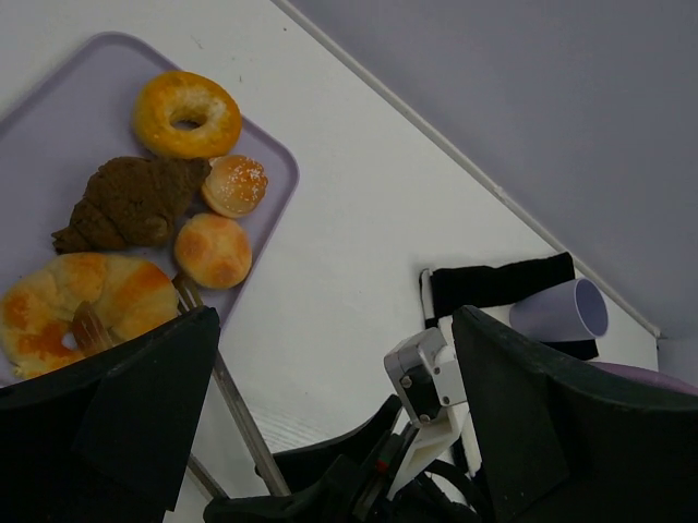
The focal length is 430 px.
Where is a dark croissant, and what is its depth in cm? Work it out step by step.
Location: (131, 204)
Opposite edges: (128, 157), (134, 248)
Span in pixels = sqrt((134 - 128)^2 + (248 - 157)^2) = 91 px
Physical span ≈ 6.8 cm
Depth = focal length * physical span / span in pixels = 430 * 6.8 / 91 = 32.1 cm
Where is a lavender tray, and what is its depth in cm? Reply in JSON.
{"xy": [65, 120], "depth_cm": 34.6}
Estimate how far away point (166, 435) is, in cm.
10.9
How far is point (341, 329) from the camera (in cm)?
44.2
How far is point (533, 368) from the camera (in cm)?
8.8
